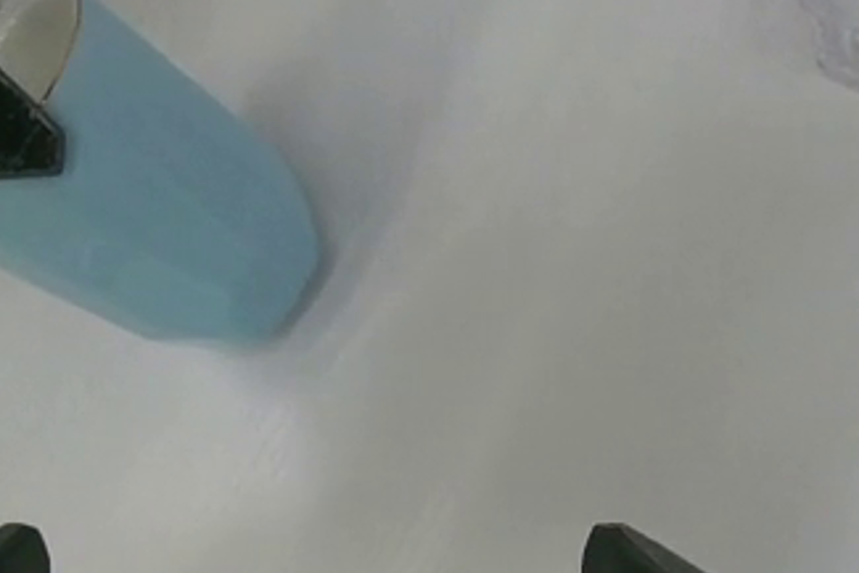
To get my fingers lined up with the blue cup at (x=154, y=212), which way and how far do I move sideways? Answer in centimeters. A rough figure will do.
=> 5 centimeters left
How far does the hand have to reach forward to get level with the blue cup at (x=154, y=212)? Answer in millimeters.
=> 154 millimeters
